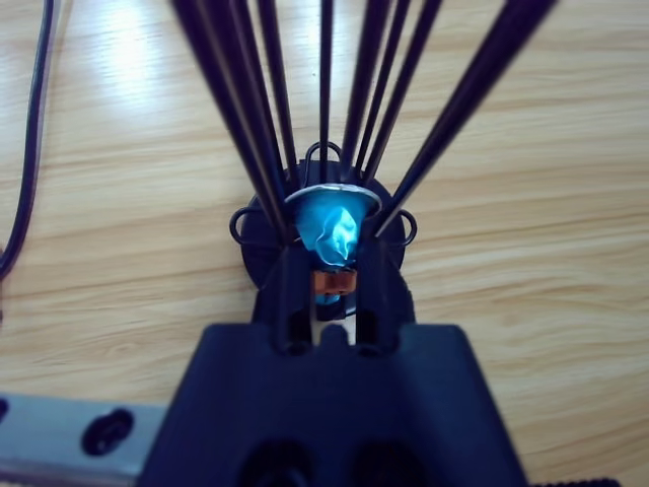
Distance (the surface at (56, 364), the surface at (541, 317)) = 31.7 cm.
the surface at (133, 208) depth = 20.8 cm.
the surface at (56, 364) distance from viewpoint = 18.5 cm.
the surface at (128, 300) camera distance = 19.5 cm.
